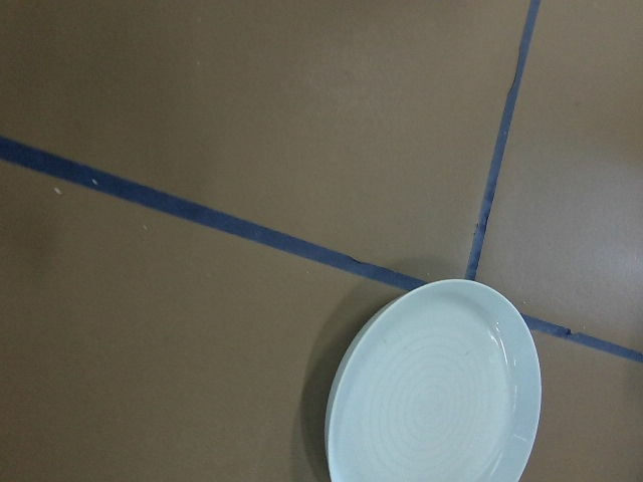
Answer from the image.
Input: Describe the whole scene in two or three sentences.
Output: A pale, shallow dish with faint concentric rings rests on a brown tiled surface, partly cut off by the bottom edge of the photo. Dark blue lines run between the tiles and meet near the top of the dish. A few small light specks are scattered on the tiles at the left.
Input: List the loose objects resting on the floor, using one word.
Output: Plate
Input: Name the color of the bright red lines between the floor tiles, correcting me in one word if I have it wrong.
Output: Blue
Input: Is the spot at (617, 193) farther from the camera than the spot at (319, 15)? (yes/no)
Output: Yes
